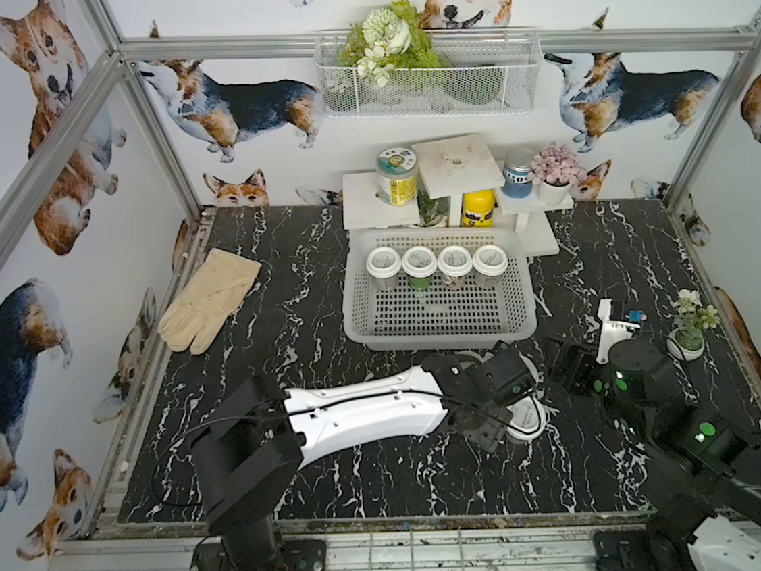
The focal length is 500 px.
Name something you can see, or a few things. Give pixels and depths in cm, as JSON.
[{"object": "white plastic perforated basket", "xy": [406, 288], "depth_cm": 106.6}, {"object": "blue white small jar", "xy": [518, 184], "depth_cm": 100.0}, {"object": "yellow sunflower seed can", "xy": [398, 165], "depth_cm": 96.7}, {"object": "beige work glove", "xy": [206, 300], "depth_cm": 106.2}, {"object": "artificial green fern flowers", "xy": [396, 37], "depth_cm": 78.3}, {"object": "small green plant pot", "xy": [433, 211], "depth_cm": 111.9}]
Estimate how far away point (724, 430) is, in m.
0.56
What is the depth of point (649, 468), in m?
0.84
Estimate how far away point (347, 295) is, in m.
0.95
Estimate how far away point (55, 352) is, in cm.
77.8
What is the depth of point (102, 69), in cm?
89.1
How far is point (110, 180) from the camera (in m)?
0.93
